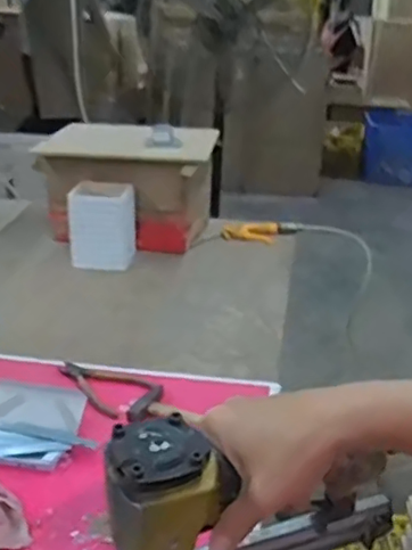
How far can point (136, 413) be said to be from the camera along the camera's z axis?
842 millimetres

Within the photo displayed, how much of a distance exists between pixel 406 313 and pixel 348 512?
7.434 ft

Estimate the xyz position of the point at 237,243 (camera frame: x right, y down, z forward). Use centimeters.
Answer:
(7.1, -6.9, 147.2)

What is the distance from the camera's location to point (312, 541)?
19.31 inches

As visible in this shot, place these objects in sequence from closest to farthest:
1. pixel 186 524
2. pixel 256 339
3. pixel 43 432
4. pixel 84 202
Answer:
pixel 186 524, pixel 43 432, pixel 256 339, pixel 84 202

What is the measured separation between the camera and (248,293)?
1.24 m

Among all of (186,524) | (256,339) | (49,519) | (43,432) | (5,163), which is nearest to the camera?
(186,524)

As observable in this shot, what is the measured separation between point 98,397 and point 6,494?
8.64 inches

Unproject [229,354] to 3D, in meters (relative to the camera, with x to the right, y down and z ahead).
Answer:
(0.036, 0.122, 1.000)

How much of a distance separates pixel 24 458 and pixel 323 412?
0.49m

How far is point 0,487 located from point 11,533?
72 mm

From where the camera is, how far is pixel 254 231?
1.51 metres

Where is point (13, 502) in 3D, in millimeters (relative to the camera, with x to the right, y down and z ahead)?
(-203, 240, 687)

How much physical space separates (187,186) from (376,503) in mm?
908

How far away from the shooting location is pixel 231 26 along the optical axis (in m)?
2.15

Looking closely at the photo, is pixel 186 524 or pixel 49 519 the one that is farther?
pixel 49 519

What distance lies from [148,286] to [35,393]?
397mm

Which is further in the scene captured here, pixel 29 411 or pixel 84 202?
pixel 84 202

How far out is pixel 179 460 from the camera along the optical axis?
0.37m

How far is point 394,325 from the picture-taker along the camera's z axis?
265.9 centimetres

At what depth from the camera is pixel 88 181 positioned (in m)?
1.38

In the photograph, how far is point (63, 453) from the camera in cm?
77.4

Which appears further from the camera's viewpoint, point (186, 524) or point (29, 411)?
point (29, 411)
